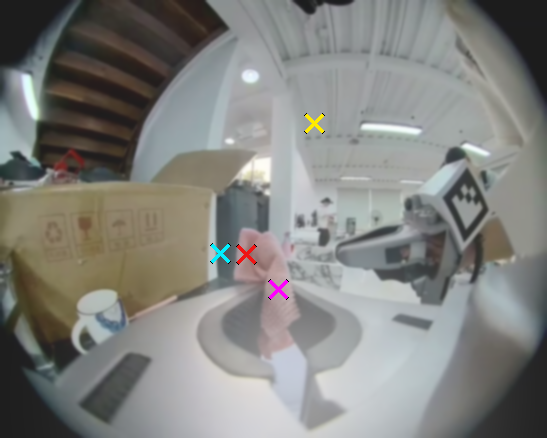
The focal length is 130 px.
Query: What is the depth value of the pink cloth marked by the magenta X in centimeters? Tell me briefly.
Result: Roughly 8.0 cm from the viewpoint.
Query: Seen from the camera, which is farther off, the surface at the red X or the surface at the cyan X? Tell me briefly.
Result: the surface at the cyan X
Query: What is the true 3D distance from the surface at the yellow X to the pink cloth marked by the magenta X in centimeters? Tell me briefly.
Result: I'd say 290.8 cm.
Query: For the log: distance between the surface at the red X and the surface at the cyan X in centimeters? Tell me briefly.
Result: It comes to 82.0 cm.
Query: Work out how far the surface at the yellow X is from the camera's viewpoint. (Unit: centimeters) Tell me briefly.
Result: The depth is 211.9 cm.
